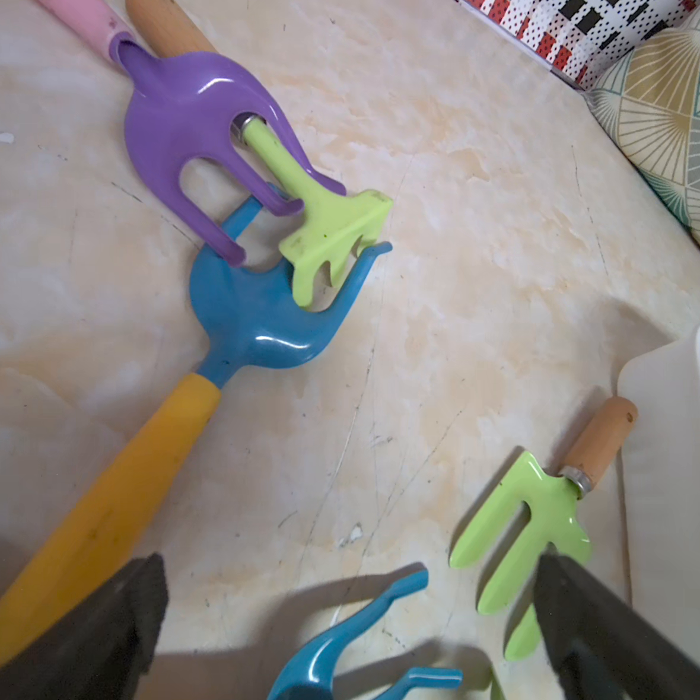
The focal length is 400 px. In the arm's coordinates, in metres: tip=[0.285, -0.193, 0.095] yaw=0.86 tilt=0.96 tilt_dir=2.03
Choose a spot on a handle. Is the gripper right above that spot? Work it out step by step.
Handle: at (86, 550)
Going straight down, the gripper lands at: (247, 556)
Error right in the picture ≈ -0.058 m
Error up in the picture ≈ 0.004 m
Picture right, in the arm's axes = (cos(yaw), sin(yaw)) = (cos(0.86), sin(0.86)) = (0.652, 0.758)
Picture up, in the arm's axes = (-sin(yaw), cos(yaw)) = (-0.758, 0.652)
Move = error right × picture right + error up × picture up = -0.058 × (0.652, 0.758) + 0.004 × (-0.758, 0.652) = (-0.041, -0.041) m
Goal = tip + move = (0.285, -0.193) + (-0.041, -0.041) = (0.244, -0.234) m
Length of the move = √((-0.041)² + (-0.041)²) = 0.058 m
Lined up (within 0.02 m)? 0.058 ≥ 0.02, so no
